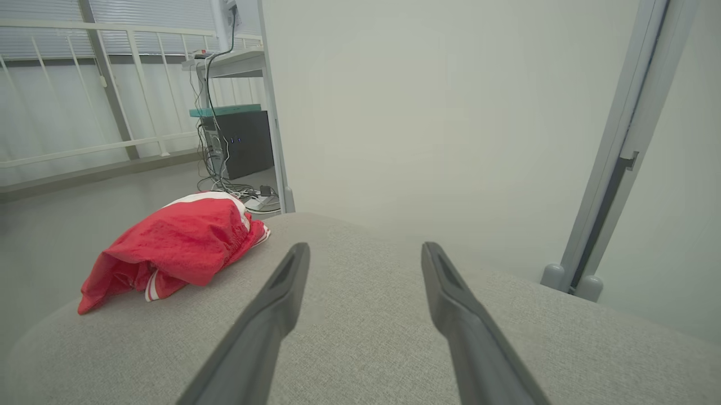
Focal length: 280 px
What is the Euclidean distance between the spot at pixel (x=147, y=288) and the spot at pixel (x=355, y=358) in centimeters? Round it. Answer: Approximately 30 centimeters.
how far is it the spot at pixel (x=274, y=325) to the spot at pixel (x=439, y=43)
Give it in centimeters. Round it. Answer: Approximately 72 centimeters.
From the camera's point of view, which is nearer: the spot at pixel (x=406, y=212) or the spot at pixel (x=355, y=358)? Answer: The spot at pixel (x=355, y=358).
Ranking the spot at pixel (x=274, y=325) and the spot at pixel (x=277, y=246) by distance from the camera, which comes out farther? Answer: The spot at pixel (x=277, y=246).
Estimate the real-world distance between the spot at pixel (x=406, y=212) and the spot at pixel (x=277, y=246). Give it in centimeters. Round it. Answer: Approximately 47 centimeters.
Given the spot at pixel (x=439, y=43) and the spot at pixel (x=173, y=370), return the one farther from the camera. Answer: The spot at pixel (x=439, y=43).
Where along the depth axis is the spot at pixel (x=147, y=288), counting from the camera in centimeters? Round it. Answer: Approximately 36 centimeters.
